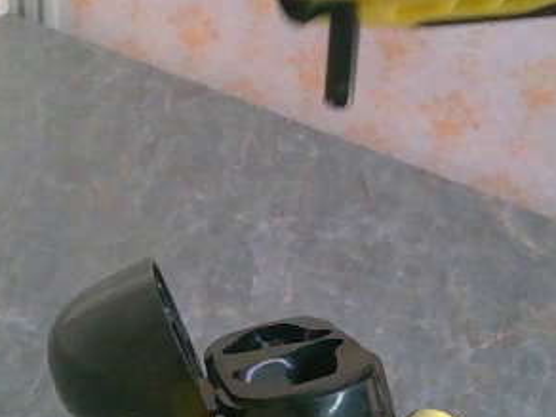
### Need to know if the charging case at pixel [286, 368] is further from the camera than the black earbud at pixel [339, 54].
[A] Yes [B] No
B

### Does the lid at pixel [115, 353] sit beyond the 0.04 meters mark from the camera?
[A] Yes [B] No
A

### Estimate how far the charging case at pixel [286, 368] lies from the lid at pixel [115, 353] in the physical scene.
0.024 meters.

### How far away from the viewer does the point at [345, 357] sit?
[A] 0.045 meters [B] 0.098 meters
B

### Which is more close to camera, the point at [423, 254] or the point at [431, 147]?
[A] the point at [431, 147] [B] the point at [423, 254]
B

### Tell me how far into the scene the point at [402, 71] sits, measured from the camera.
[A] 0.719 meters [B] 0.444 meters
A

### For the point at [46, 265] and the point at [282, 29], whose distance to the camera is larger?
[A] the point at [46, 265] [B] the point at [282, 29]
B

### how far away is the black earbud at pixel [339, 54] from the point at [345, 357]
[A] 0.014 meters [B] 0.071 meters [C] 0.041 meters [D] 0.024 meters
B

